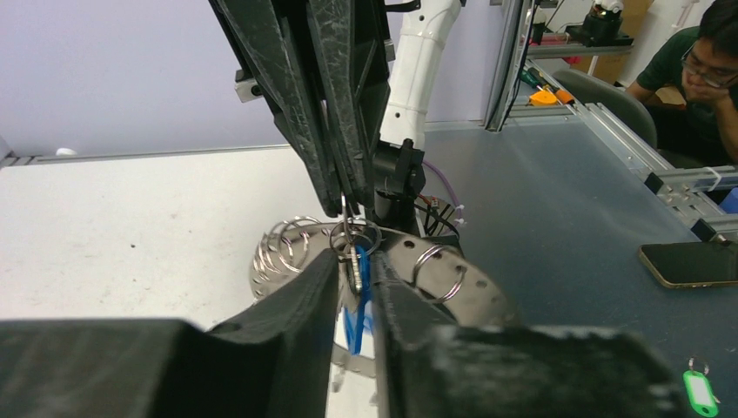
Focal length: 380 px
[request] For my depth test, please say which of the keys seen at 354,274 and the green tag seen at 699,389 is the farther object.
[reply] The green tag is the farther one.
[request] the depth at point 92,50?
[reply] Looks like 680 millimetres.
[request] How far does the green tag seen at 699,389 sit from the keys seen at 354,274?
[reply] ~482 millimetres
